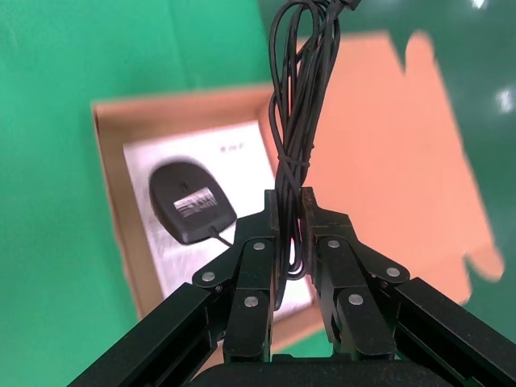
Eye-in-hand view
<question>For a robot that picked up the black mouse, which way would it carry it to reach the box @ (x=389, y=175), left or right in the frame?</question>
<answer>right</answer>
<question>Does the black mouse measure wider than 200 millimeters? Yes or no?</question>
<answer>no</answer>
